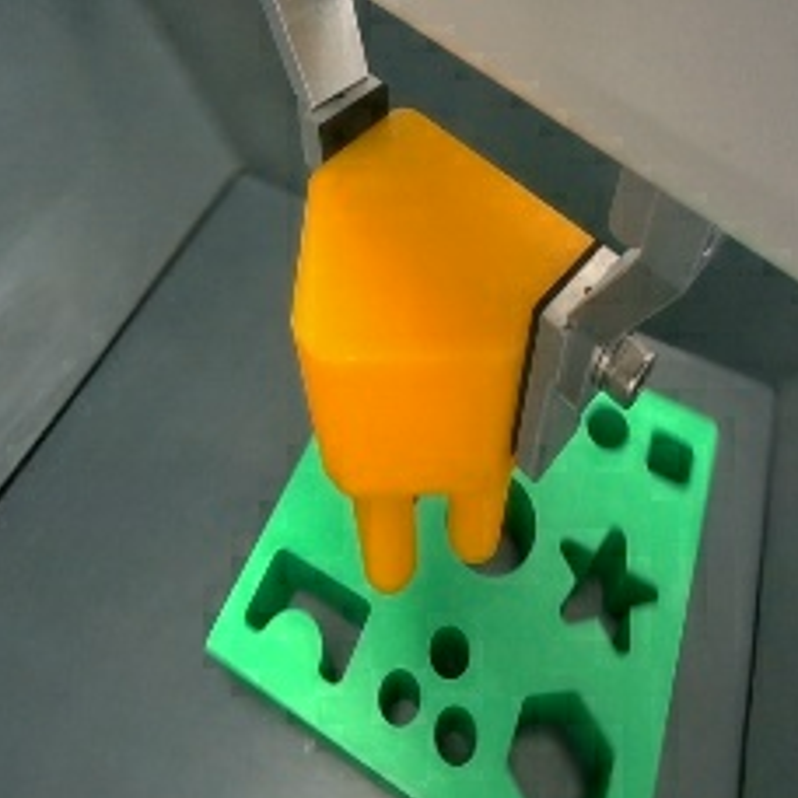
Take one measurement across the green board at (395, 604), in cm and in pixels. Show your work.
Actual span ~ 23.9 cm
Endpoints: (241, 577), (678, 656)
Span in the image = sqrt((678 - 241)**2 + (656 - 577)**2) = 444 px
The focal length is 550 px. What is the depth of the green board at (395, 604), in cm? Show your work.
Depth = focal length * actual span / span in the image = 550 * 23.9 / 444 = 29.6 cm
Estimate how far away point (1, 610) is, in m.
0.353
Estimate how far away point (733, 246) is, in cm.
37.4
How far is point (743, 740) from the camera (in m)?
0.315
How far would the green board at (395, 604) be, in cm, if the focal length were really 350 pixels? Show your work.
Depth = focal length * actual span / span in the image = 350 * 23.9 / 444 = 18.8 cm
